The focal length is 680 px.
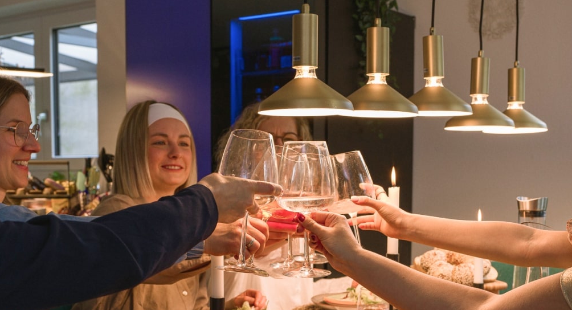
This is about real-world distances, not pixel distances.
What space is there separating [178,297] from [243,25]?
201 cm

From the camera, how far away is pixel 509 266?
2.76 metres

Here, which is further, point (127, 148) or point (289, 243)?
point (127, 148)

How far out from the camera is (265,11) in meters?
3.75

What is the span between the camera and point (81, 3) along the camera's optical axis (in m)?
6.00

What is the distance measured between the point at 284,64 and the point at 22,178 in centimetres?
194

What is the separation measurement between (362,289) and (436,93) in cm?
64

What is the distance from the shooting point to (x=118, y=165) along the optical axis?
2642 millimetres

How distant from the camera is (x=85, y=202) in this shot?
16.2ft

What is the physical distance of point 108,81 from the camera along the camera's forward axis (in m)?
5.50

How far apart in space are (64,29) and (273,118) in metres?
3.84

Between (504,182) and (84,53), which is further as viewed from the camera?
(84,53)

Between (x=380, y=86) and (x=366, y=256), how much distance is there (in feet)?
1.90

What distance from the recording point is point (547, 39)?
3.71 metres

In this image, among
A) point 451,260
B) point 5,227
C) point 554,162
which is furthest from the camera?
point 554,162

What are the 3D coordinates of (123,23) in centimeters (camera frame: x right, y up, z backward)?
(-125, 102, -539)

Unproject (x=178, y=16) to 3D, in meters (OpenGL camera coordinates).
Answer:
(-0.66, 0.85, -4.28)

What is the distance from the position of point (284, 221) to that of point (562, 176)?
263 cm

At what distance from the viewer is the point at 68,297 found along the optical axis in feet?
3.06

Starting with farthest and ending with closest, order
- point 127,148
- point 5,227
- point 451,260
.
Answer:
1. point 127,148
2. point 451,260
3. point 5,227

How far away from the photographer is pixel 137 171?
2608 mm

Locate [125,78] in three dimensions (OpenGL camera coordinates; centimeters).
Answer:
(-124, 59, -540)

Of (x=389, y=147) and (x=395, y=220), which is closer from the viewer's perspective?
(x=395, y=220)
